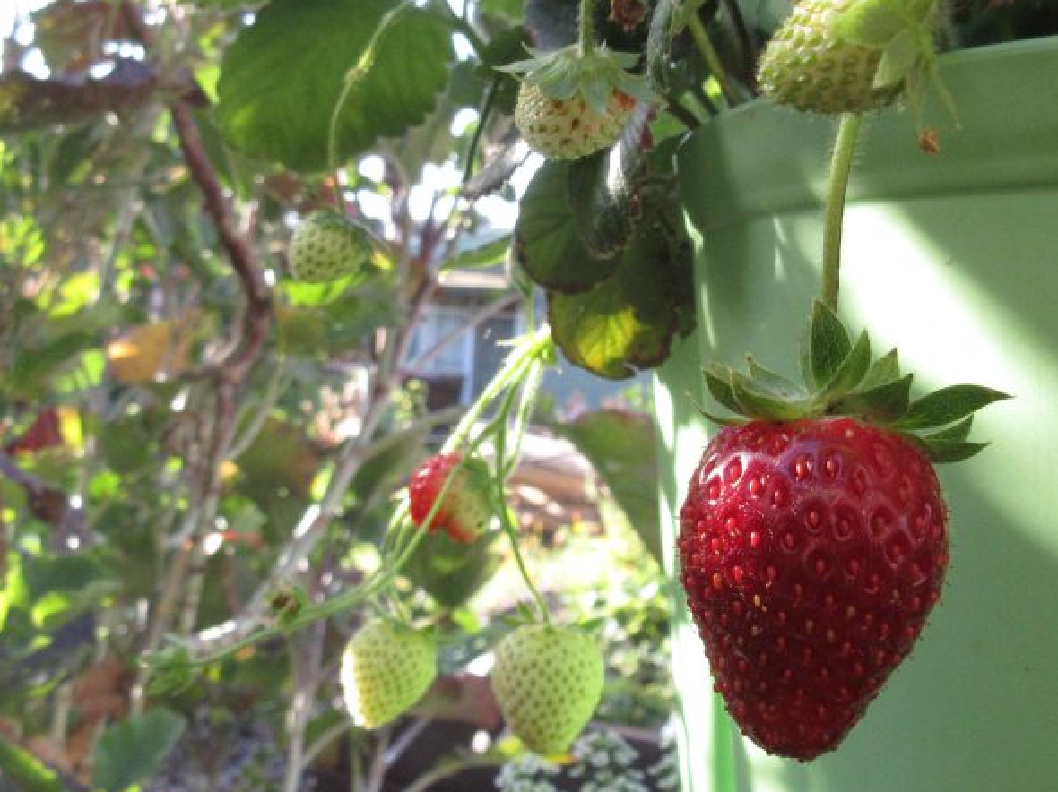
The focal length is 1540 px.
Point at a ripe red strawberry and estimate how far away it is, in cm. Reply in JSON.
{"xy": [818, 534], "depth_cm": 14.6}
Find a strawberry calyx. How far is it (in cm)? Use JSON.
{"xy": [852, 393], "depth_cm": 15.4}
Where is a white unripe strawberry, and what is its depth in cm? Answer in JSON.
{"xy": [547, 685], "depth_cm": 23.9}
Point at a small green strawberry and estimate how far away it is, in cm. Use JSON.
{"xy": [854, 36], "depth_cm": 13.8}
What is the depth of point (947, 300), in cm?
15.9
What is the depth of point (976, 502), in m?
0.160
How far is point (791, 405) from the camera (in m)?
0.154
